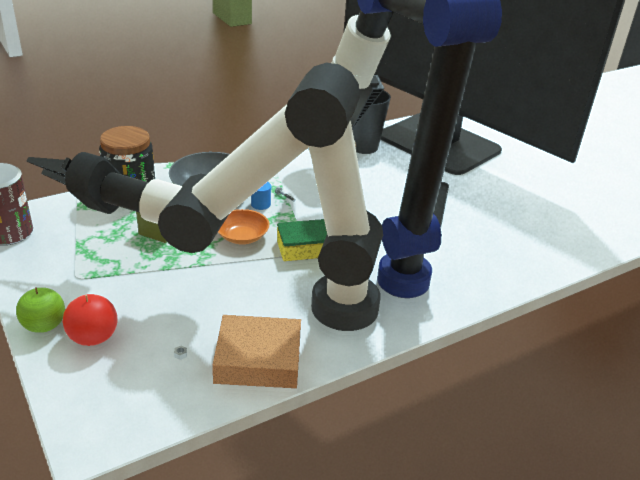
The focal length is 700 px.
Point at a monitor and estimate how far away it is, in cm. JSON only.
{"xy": [511, 77], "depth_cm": 128.1}
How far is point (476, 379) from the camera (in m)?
2.048
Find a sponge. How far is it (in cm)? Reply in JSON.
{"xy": [301, 239], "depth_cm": 109.7}
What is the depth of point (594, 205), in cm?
130.5
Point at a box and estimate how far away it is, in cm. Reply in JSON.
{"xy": [257, 351], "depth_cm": 90.0}
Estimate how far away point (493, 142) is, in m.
1.466
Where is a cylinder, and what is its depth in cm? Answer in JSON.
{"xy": [262, 197], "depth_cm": 120.8}
